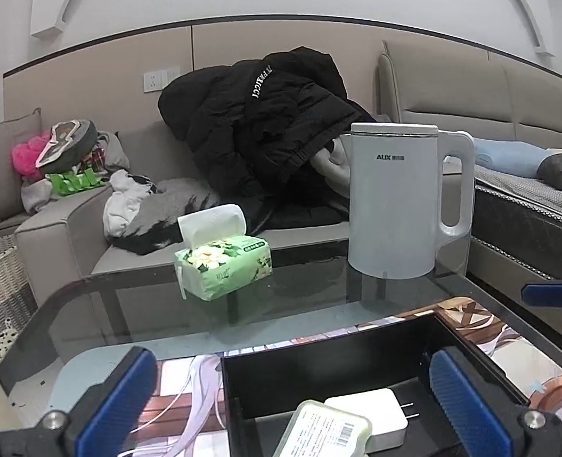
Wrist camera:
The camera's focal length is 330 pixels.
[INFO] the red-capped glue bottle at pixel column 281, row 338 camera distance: Not in the image.
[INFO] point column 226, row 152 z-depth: 100 centimetres.
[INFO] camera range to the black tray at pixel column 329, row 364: 24 centimetres.
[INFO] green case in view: Yep.
